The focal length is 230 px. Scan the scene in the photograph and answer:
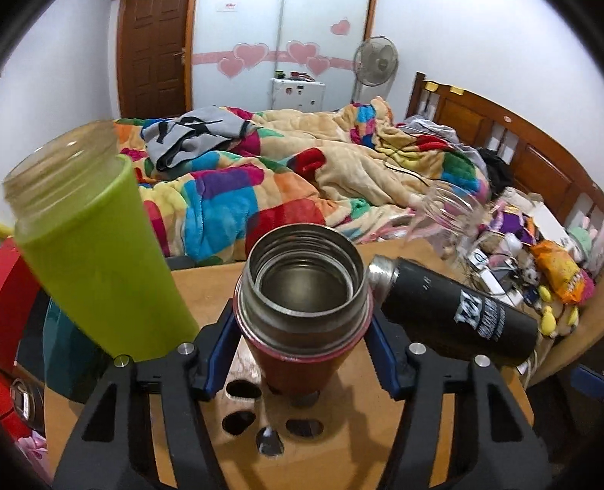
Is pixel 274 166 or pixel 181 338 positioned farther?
pixel 274 166

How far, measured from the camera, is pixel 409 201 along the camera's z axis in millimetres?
572

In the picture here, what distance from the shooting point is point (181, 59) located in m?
1.58

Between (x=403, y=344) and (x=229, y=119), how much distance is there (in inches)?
29.92

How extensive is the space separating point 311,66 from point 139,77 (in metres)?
1.80

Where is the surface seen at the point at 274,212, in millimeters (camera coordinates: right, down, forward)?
(-52, -61, 431)

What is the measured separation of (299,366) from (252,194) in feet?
1.24

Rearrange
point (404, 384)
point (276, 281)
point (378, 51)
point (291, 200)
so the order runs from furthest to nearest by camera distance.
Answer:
1. point (378, 51)
2. point (291, 200)
3. point (276, 281)
4. point (404, 384)

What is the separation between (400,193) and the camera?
574 millimetres

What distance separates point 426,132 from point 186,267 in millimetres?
798

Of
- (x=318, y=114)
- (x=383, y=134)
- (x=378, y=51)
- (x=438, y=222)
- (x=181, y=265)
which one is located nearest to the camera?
(x=438, y=222)

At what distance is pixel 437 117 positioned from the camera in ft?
3.73

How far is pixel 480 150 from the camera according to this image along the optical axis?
725mm

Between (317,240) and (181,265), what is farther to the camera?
(181,265)

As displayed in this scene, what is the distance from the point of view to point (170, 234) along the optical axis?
14.53 inches

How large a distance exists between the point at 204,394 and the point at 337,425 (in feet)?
0.44

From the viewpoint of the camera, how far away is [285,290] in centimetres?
11.4

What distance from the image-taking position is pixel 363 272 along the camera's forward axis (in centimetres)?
8.9

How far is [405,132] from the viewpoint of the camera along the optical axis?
66.7cm

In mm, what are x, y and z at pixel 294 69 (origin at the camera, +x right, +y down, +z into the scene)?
(-68, -1508, 1596)

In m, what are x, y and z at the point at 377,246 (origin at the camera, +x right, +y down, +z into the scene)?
(0.099, 0.002, 0.295)

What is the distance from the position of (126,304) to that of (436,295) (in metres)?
0.20

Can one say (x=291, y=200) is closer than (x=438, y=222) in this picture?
No
